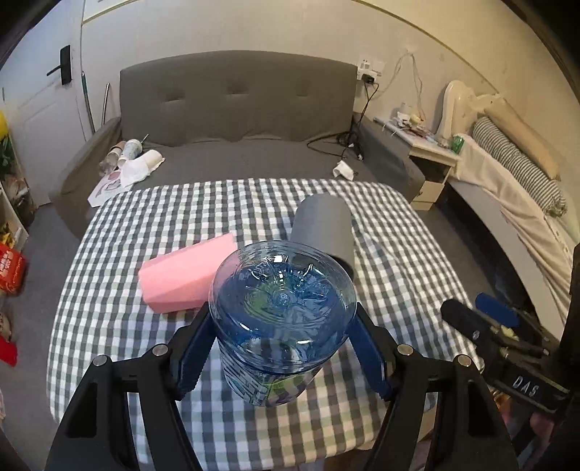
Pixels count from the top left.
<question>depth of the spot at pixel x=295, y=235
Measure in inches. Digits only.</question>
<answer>8.7</answer>
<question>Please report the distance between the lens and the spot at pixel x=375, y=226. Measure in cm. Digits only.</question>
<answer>32.8</answer>
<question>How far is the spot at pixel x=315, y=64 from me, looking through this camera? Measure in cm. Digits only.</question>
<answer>76.2</answer>
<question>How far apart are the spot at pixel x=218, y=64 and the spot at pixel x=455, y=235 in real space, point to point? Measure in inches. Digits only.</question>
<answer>64.6</answer>
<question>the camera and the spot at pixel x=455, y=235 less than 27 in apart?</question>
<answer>No.</answer>
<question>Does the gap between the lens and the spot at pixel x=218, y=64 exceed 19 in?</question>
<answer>Yes.</answer>
